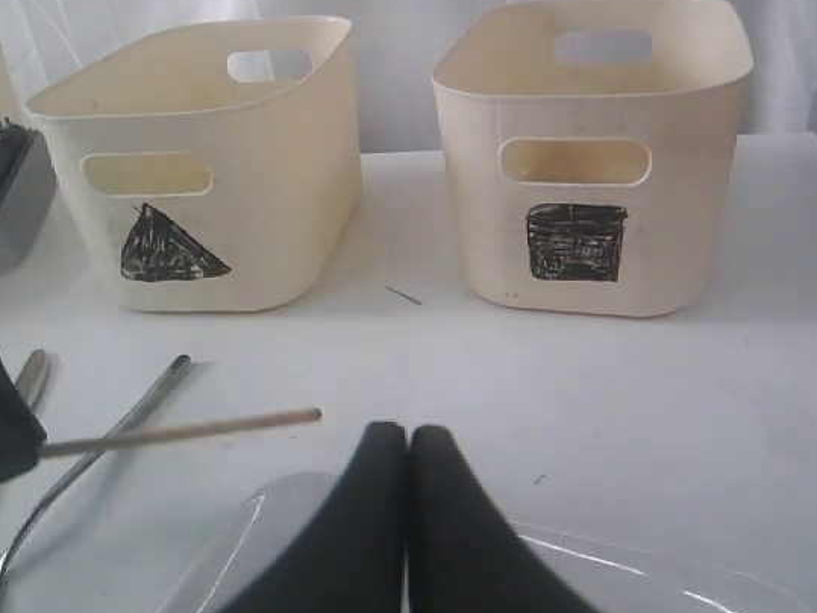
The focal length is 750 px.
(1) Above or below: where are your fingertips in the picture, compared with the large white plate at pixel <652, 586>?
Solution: In the picture, the fingertips are above the large white plate at pixel <652, 586>.
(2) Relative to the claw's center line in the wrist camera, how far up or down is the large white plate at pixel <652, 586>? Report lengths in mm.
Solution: According to the wrist camera, the large white plate at pixel <652, 586> sits relative to the claw's center line at 133mm down.
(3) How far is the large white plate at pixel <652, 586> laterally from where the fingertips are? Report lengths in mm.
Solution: The lateral move that lines the hand up with the large white plate at pixel <652, 586> is 93mm right.
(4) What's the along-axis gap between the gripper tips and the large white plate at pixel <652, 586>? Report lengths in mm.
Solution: The approach depth from the fingertips to the large white plate at pixel <652, 586> is about 122mm.
